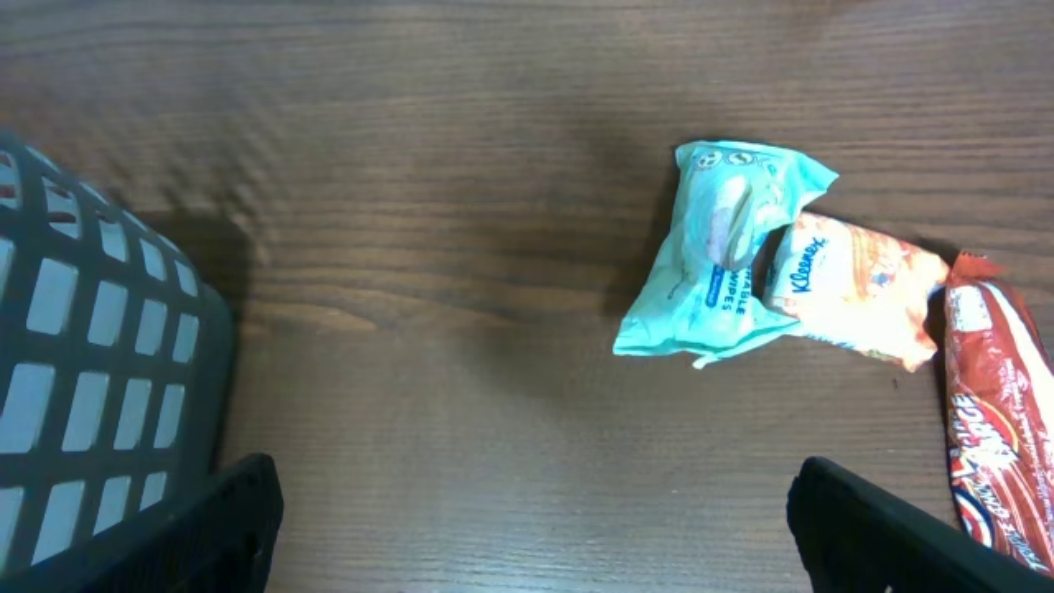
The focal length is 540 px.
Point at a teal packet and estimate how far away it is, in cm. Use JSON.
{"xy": [697, 313], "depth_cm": 22.7}
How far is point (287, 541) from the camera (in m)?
0.259
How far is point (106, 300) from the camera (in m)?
0.186
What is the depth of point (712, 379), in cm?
26.0
